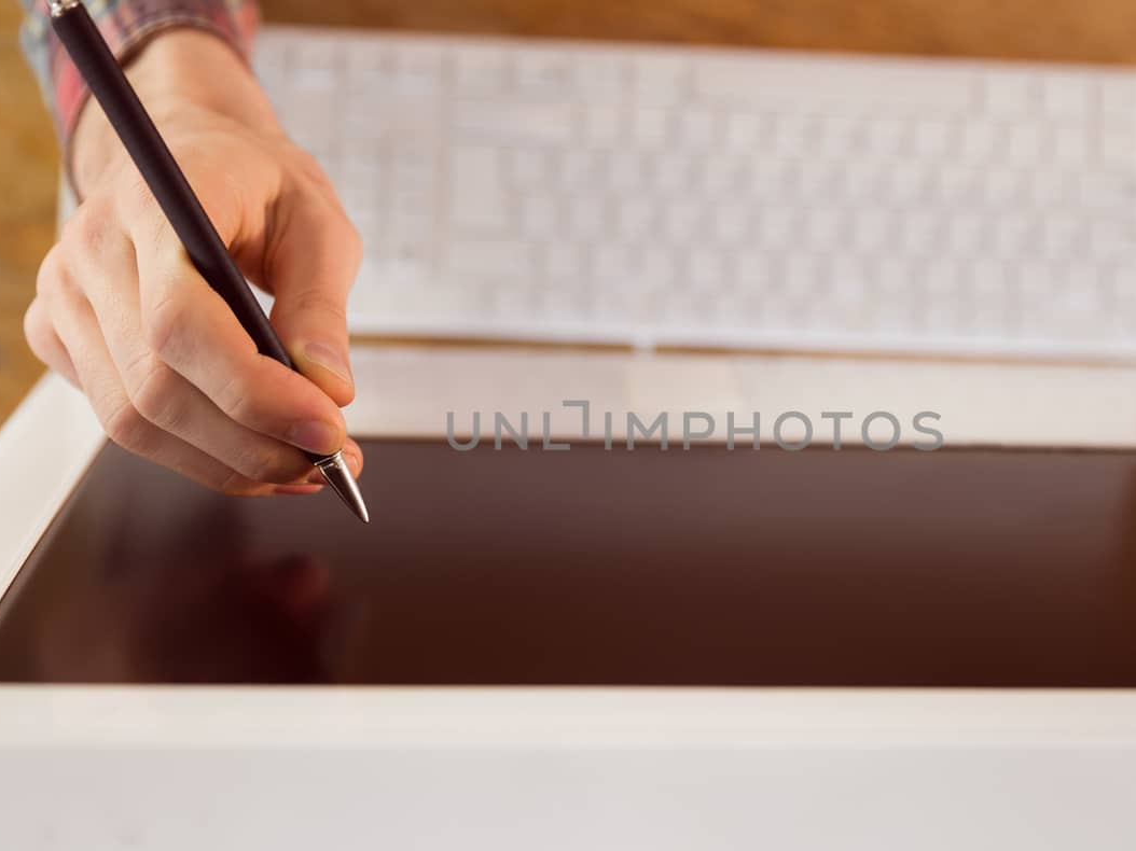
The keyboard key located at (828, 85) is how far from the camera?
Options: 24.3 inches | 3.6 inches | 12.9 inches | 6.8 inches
24.3 inches

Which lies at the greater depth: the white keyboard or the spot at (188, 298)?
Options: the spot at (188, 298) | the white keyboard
the white keyboard

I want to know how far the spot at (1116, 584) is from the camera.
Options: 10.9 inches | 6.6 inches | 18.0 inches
18.0 inches

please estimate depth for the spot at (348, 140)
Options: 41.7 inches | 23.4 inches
23.4 inches

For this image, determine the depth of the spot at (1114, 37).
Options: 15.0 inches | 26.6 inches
26.6 inches

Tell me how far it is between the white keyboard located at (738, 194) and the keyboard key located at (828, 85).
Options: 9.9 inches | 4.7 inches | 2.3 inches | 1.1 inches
2.3 inches

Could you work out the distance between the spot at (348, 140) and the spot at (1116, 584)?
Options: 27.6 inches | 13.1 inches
13.1 inches

